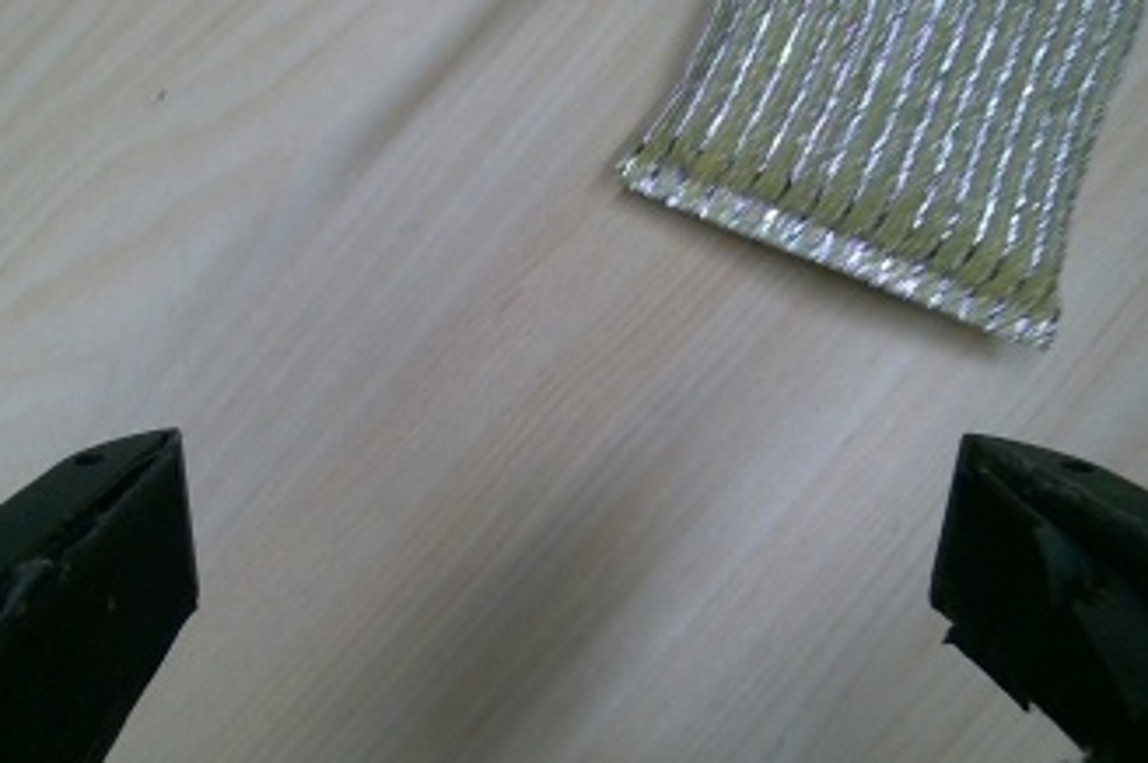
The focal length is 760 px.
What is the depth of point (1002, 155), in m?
0.17
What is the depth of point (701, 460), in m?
0.16
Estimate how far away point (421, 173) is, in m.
0.17
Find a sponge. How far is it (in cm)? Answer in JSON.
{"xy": [887, 138], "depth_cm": 16.5}
